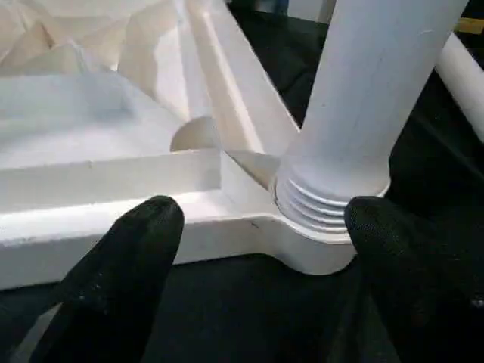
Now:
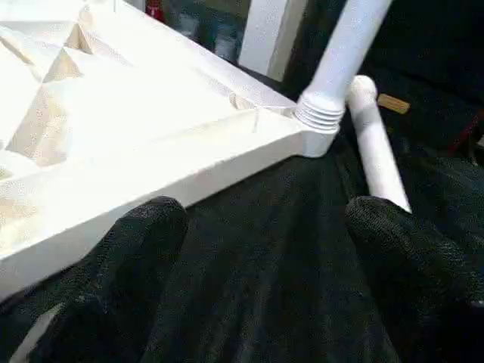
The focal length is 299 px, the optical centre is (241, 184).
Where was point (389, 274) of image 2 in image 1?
on the gripper
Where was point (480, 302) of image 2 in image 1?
on the gripper
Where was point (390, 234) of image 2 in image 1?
on the gripper
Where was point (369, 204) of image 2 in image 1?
on the gripper
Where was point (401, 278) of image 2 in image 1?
on the gripper
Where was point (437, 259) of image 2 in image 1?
on the gripper
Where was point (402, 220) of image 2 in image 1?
on the gripper
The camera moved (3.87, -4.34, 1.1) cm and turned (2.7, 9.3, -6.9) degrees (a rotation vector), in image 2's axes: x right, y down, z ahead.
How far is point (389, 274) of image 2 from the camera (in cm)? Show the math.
Match in image 1: it moves with the camera, so can't triangulate
Depth by eye ≈ 7.5 cm
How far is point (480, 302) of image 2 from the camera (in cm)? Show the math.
Match in image 1: it moves with the camera, so can't triangulate
Depth by eye ≈ 5.3 cm
